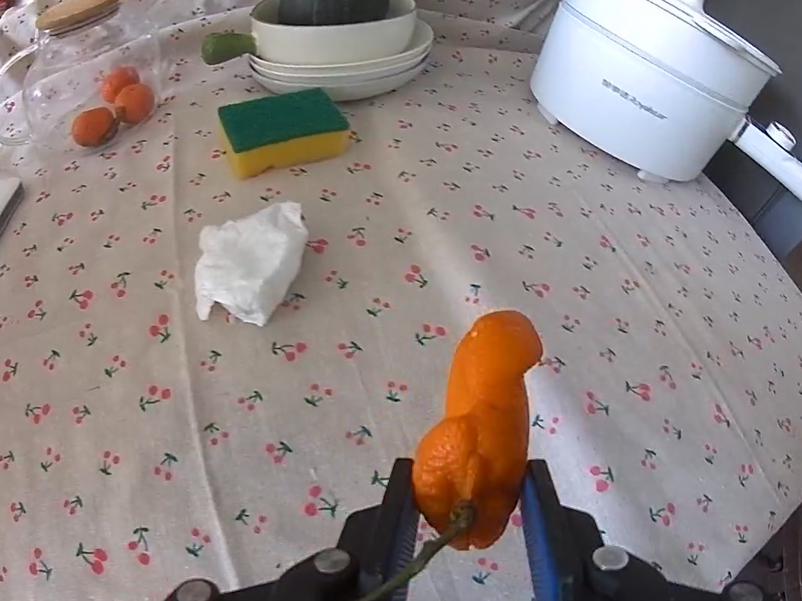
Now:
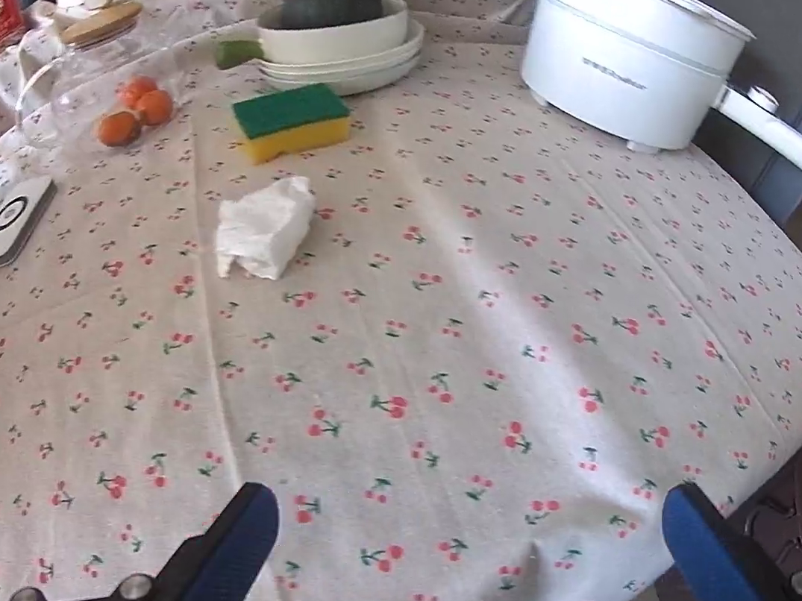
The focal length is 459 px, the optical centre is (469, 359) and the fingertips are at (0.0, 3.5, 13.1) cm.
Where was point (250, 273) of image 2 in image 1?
[234, 316]
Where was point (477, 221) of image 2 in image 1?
[487, 265]
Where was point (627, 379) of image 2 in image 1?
[637, 453]
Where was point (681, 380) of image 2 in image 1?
[690, 451]
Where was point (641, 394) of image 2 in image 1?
[650, 468]
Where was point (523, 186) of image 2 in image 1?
[534, 221]
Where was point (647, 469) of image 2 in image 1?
[654, 550]
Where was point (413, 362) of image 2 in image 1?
[416, 431]
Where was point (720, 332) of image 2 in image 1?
[728, 394]
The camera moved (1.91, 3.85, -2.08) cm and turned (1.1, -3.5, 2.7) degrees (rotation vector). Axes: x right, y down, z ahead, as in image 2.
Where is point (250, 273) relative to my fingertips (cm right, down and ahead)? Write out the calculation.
Same point in image 1: (234, 316)
Lens distortion: too large to triangulate
Estimated depth: about 24.7 cm
Right of the camera: about -13.0 cm
Down from the camera: about -5.1 cm
Offset = (right, down, depth) - fingertips = (-13.0, -5.1, 24.7) - (0.0, 3.5, 13.1) = (-13.0, -8.6, 11.6) cm
Is that point where the fingertips would close? no
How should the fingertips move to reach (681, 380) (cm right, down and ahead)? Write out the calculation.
Same point in image 1: (690, 451)
Lens distortion: too large to triangulate
Estimated depth: about 25.1 cm
Right of the camera: about 12.6 cm
Down from the camera: about 1.2 cm
Offset = (right, down, depth) - fingertips = (12.6, 1.2, 25.1) - (0.0, 3.5, 13.1) = (12.6, -2.3, 12.0) cm
Is that point where the fingertips would close? no
